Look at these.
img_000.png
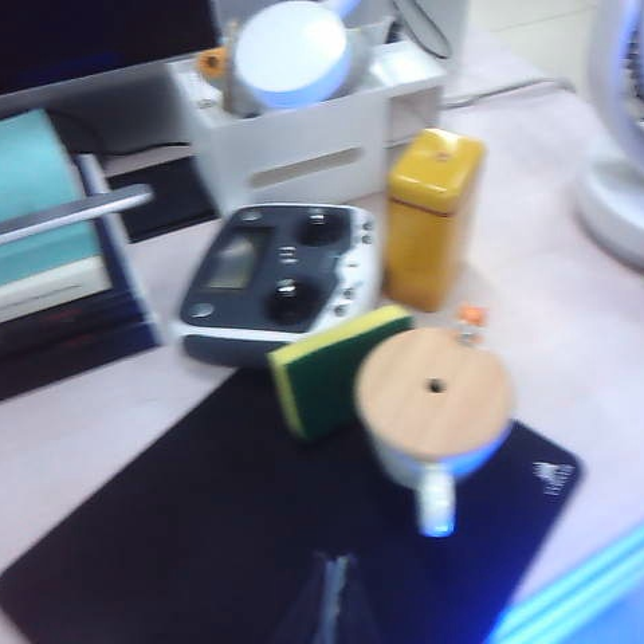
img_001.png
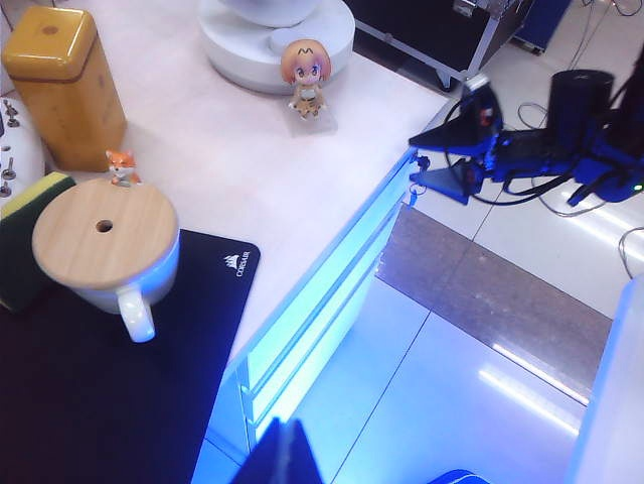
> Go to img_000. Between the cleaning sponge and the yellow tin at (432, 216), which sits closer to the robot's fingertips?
The cleaning sponge
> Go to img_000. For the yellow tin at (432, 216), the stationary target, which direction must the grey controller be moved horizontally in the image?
Right
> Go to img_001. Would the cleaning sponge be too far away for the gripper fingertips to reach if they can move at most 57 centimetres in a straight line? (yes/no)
No
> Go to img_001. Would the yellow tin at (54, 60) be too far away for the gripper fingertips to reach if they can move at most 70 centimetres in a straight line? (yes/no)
No
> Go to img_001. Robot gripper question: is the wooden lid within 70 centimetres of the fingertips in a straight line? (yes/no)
Yes
